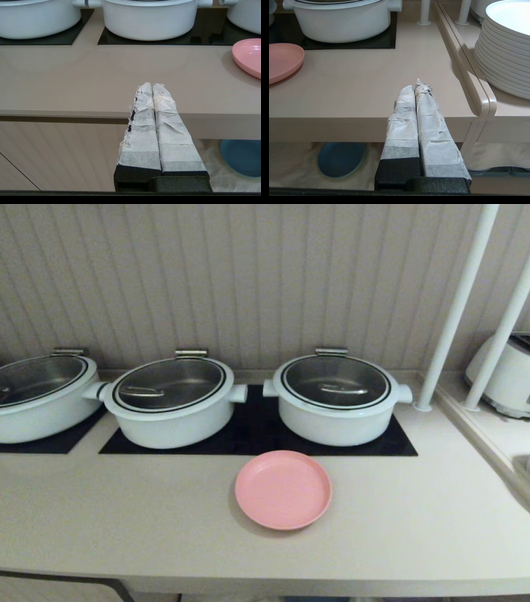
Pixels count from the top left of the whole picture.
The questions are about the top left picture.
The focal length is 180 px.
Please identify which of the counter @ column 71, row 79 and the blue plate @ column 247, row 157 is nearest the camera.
counter
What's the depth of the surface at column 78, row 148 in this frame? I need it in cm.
38.4
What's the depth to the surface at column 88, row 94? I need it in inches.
13.8
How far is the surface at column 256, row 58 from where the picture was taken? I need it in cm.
43.7
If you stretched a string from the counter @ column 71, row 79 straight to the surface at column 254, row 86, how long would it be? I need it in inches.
15.4
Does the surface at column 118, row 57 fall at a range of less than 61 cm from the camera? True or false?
True.
